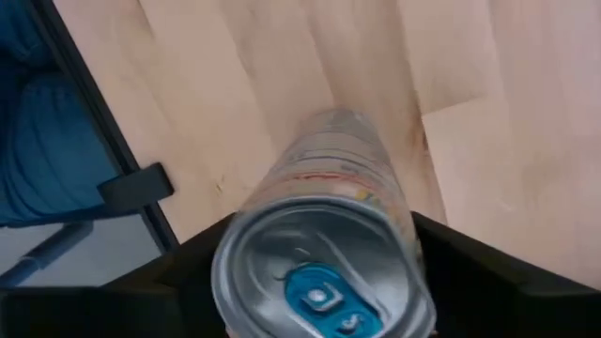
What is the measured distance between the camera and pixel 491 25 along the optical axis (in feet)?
0.520

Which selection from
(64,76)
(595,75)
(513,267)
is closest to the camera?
(513,267)

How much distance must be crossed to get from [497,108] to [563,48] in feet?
0.133

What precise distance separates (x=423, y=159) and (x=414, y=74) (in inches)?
1.99

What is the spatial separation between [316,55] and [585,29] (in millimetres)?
137

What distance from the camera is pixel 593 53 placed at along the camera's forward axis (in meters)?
0.156

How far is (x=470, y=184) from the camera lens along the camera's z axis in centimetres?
18.7

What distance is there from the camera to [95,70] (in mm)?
202

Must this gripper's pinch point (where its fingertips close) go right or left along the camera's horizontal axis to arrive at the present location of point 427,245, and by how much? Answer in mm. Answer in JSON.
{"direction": "right", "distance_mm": 27}

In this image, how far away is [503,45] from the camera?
161 mm

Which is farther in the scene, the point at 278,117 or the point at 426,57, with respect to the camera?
the point at 278,117

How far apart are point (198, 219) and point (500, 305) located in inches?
7.91

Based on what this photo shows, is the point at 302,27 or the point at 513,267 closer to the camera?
the point at 513,267

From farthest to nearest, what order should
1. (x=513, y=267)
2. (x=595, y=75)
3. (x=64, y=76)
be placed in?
(x=64, y=76) → (x=595, y=75) → (x=513, y=267)

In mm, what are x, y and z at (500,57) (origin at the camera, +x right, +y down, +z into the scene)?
(109, -61, 163)

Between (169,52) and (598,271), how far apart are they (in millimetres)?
305

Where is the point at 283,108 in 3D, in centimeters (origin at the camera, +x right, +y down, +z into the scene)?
(-1.0, -3.9, 19.0)

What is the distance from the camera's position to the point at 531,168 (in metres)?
0.178

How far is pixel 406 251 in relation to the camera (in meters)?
0.067

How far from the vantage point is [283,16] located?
0.568 feet

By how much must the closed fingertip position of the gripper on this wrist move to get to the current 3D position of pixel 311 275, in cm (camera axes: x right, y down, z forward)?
(-0.8, 0.5, -4.1)

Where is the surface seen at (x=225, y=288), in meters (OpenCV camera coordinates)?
(-0.018, 0.028, 0.073)

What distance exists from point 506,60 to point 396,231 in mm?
151

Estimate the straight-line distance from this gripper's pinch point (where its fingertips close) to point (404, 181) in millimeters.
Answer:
101

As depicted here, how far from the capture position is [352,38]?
6.74 inches

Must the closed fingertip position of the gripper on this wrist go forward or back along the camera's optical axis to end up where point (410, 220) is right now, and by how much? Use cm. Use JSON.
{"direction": "back", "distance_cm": 2.3}

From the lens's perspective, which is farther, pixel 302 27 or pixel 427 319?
pixel 302 27
